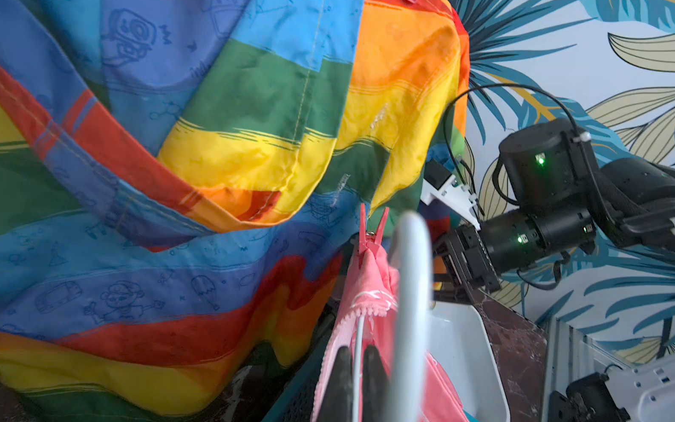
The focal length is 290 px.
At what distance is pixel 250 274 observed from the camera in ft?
0.97

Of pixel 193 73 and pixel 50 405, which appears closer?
pixel 193 73

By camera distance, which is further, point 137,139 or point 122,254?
point 122,254

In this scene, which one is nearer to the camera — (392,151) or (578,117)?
(392,151)

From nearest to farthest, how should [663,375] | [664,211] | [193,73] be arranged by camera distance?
[193,73] < [664,211] < [663,375]

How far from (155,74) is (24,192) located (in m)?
0.15

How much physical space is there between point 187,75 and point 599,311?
35.17 inches

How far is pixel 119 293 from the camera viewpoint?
280 millimetres

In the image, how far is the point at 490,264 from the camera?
281 millimetres

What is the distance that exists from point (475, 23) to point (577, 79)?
236 millimetres

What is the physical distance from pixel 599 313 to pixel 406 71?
2.514 feet

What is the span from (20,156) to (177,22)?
155mm

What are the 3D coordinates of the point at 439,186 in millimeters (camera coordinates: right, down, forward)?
(119, -27, 324)

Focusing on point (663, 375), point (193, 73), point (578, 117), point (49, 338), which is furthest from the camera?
point (578, 117)

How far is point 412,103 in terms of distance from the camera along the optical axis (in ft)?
0.80

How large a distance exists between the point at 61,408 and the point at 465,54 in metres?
0.57

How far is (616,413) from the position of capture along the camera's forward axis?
374 millimetres

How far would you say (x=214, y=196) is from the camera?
0.648ft

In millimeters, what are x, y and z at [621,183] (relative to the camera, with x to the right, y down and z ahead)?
(286, -26, 267)

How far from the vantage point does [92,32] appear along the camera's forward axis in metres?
0.15

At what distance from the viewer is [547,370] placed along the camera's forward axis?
58.6cm

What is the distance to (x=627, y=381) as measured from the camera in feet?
1.26

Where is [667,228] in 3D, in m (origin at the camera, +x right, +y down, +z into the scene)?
(0.287, 0.014, 0.230)
